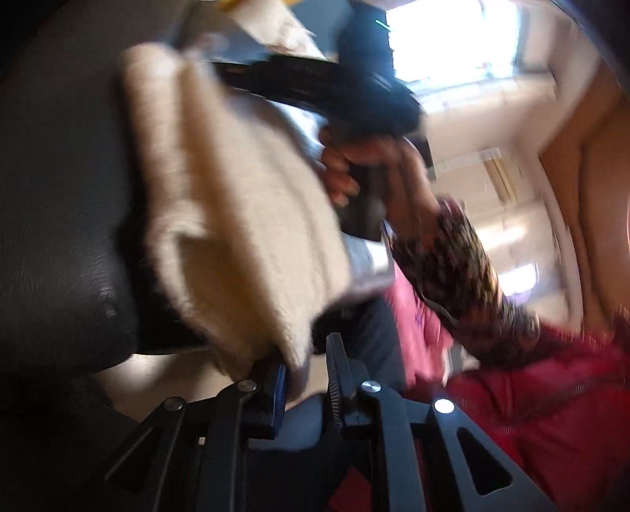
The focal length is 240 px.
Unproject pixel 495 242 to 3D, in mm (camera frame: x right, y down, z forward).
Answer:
(2505, -407, 2523)

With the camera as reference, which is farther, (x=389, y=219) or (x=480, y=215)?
(x=480, y=215)

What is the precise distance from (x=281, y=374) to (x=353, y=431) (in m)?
0.036

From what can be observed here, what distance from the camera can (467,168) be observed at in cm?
245.5

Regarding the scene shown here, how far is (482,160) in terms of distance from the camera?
233.1cm

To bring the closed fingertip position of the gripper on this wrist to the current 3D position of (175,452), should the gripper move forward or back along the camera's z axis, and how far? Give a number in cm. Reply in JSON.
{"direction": "back", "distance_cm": 8.5}

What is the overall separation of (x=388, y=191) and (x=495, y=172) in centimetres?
346.1

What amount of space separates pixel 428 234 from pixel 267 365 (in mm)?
193

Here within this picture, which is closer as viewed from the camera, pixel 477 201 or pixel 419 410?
pixel 419 410

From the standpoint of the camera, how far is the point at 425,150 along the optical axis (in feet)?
7.029

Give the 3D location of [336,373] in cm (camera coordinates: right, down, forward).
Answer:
(1.0, 3.9, 8.8)

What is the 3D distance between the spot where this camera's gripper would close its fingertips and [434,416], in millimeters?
82

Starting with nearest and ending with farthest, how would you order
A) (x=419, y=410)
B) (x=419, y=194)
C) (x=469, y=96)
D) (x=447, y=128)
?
1. (x=419, y=410)
2. (x=419, y=194)
3. (x=469, y=96)
4. (x=447, y=128)

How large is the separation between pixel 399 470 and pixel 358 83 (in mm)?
170

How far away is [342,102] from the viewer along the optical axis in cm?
11.0

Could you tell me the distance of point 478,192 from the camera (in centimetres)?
249.1

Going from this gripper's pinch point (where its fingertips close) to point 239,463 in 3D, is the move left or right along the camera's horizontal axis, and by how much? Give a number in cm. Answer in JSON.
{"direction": "left", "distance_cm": 1.8}

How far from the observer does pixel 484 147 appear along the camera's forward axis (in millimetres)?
2194

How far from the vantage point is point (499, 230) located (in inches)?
97.30

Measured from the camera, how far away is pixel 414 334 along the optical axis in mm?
1417

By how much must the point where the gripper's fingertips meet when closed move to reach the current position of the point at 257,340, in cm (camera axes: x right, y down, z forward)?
(-2.4, -0.4, -2.5)

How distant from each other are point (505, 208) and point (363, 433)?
3.613 m

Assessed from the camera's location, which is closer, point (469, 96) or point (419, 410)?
point (419, 410)

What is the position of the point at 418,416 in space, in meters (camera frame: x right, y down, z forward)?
(0.037, 0.049, 0.066)

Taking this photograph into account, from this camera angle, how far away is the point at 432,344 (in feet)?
5.536

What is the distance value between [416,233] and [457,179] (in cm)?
319.0

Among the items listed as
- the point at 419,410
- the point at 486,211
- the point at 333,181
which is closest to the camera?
the point at 419,410
